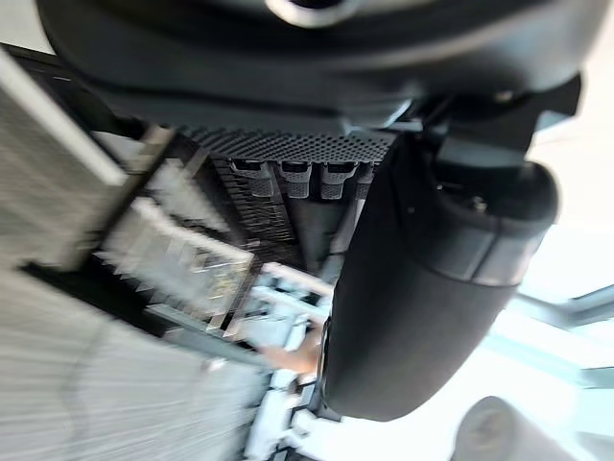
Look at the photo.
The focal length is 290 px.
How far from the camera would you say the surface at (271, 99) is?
Estimated at 5 centimeters.
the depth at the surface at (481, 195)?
Maybe 5 centimeters.
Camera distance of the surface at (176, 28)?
Estimated at 4 centimeters.
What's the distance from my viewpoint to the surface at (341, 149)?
Estimated at 8 centimeters.
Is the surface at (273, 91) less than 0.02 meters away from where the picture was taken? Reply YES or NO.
NO
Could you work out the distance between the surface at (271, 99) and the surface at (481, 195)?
Straight line: 4 centimeters.
